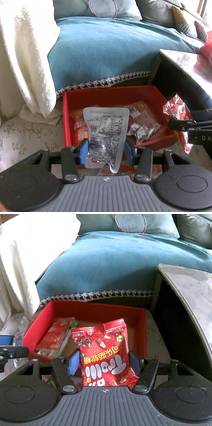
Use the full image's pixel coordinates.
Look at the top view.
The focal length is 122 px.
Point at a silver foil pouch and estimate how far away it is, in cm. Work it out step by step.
Pixel: (106, 130)
Edge pixels: (104, 164), (106, 107)
Apparent span = sqrt((106 - 104)**2 + (164 - 107)**2) = 57 px
Actual span ~ 7.0 cm
Distance = focal length * actual span / apparent span = 122 * 7.0 / 57 = 15.0 cm
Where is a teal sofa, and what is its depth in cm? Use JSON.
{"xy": [105, 54], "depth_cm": 28.3}
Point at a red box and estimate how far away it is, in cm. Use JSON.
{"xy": [105, 93], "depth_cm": 33.3}
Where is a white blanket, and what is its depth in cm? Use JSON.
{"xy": [12, 57], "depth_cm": 15.3}
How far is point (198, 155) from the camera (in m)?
0.275
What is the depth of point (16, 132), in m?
0.264
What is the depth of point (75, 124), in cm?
29.3
